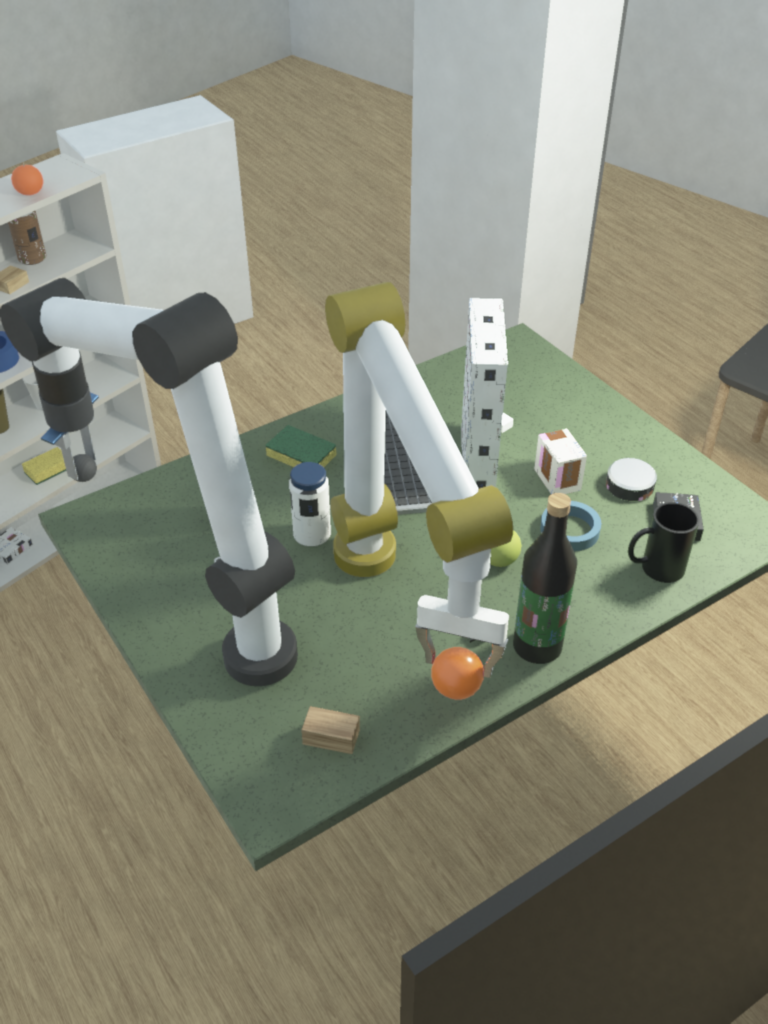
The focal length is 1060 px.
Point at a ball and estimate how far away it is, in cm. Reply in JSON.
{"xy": [84, 467], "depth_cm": 168.6}
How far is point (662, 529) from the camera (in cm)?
166.0
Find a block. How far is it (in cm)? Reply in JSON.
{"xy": [330, 730], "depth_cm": 147.6}
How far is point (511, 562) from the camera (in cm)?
173.0
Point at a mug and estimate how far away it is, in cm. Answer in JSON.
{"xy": [667, 544], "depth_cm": 167.1}
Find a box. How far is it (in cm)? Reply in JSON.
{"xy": [560, 462], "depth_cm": 182.4}
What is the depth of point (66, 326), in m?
1.382
